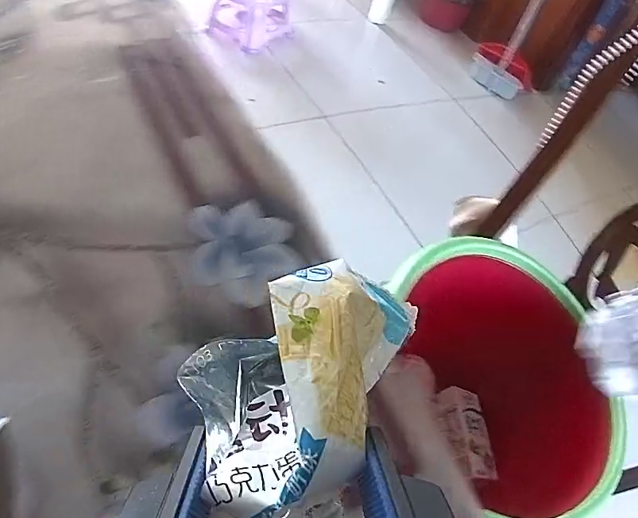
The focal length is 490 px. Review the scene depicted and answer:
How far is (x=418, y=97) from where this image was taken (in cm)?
171.3

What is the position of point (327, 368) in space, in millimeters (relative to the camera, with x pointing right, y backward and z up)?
(2, -106, -24)

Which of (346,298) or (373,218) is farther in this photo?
(373,218)

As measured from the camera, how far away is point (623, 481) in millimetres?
414

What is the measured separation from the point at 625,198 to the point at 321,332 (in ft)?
6.963

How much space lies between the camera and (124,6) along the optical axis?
375 mm

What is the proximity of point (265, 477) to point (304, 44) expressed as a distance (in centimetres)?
187.6

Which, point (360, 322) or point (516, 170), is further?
point (516, 170)

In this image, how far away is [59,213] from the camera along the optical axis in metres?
0.242

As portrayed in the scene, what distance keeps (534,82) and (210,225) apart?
215.9 centimetres

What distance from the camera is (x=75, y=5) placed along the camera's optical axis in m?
0.367

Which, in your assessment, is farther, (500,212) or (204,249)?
(500,212)

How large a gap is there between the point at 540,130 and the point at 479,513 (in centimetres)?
194.6

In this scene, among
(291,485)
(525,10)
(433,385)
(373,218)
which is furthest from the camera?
(525,10)

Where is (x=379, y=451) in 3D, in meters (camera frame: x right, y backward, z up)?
(0.014, -0.103, -0.043)

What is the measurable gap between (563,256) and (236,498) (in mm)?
1589

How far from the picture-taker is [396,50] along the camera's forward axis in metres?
1.885

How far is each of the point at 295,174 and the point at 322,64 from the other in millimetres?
597

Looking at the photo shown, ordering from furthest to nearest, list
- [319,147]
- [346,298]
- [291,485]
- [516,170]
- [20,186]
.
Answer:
[516,170]
[319,147]
[20,186]
[346,298]
[291,485]

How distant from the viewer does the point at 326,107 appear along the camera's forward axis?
5.077 feet

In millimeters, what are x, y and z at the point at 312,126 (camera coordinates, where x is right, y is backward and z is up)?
(-16, -1478, 412)

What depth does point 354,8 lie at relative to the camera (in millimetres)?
2041

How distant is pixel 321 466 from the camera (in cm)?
9.4
